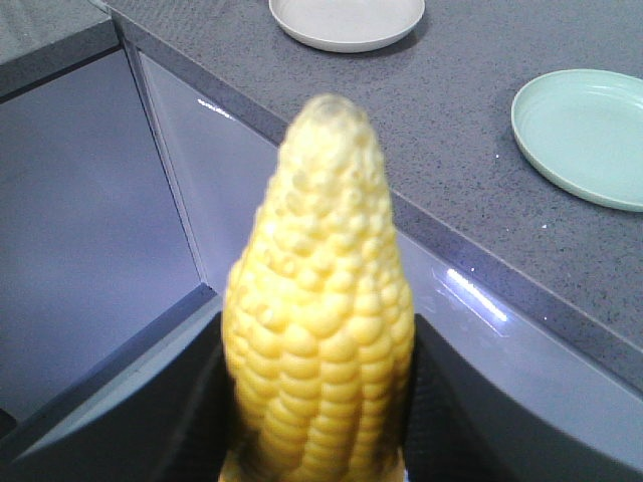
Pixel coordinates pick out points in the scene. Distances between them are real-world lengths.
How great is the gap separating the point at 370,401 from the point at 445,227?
37.0 cm

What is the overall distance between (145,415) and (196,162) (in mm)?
762

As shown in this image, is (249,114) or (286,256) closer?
(286,256)

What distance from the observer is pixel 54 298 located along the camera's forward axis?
2.931 ft

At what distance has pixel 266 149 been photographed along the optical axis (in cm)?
60.9

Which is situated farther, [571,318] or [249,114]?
[249,114]

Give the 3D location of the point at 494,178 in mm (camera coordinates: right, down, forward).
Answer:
(167, -44, 476)

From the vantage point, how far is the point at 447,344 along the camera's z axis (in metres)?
0.101

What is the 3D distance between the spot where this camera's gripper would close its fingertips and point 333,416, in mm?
31

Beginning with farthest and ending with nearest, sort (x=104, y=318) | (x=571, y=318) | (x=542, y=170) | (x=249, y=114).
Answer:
(x=104, y=318) > (x=249, y=114) > (x=542, y=170) > (x=571, y=318)

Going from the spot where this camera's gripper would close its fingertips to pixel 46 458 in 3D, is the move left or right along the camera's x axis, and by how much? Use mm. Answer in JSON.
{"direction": "left", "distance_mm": 34}

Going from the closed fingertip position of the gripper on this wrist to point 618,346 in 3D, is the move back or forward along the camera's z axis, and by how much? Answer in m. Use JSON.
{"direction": "forward", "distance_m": 0.266}

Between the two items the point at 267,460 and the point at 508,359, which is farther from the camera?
the point at 508,359

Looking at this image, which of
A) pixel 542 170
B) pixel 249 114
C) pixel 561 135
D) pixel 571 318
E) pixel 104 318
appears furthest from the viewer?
pixel 104 318

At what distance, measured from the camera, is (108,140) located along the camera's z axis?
2.571 ft

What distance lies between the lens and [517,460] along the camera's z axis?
64mm

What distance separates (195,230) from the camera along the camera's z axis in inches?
40.83

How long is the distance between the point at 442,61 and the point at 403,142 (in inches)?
6.14

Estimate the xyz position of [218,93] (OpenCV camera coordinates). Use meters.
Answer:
(-0.123, -0.159, 0.608)

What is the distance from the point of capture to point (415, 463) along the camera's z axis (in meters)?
0.098

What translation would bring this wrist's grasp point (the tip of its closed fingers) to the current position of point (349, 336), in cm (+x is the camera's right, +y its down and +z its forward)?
(0.5, -1.1, -3.4)

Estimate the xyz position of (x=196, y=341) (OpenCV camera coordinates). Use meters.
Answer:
(-0.024, 0.023, 0.099)

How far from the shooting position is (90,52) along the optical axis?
67.2cm

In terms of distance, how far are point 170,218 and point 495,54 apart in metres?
0.675

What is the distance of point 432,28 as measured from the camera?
2.118 ft

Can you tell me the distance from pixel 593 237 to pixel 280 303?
1.392 ft

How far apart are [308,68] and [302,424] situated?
21.48 inches
